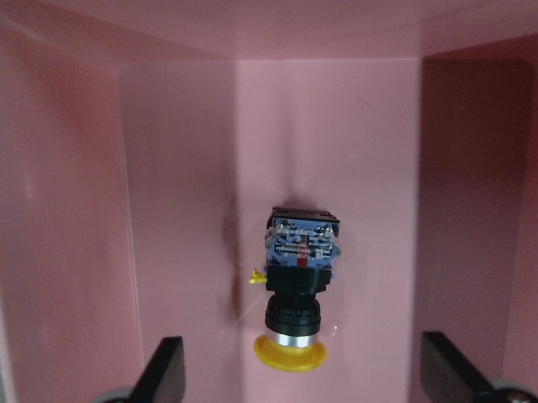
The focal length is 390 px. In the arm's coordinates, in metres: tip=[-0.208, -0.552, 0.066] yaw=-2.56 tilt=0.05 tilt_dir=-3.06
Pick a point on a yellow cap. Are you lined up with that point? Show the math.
Yellow cap: at (284, 358)
Where the gripper would land: (293, 313)
Gap right in the picture ≈ -0.005 m
Gap up in the picture ≈ -0.023 m
Picture right, in the arm's axes = (cos(yaw), sin(yaw)) = (cos(-2.56), sin(-2.56)) = (-0.836, -0.549)
Picture up, in the arm's axes = (-sin(yaw), cos(yaw)) = (0.549, -0.836)
Move = gap right × picture right + gap up × picture up = -0.005 × (-0.836, -0.549) + (-0.023) × (0.549, -0.836) = (-0.008, 0.022) m
New position = tip + move = (-0.208, -0.552) + (-0.008, 0.022) = (-0.216, -0.530) m
Distance to move = √((-0.008)² + 0.022²) = 0.023 m
Lined up (within 0.02 m)? 0.023 ≥ 0.02, so no
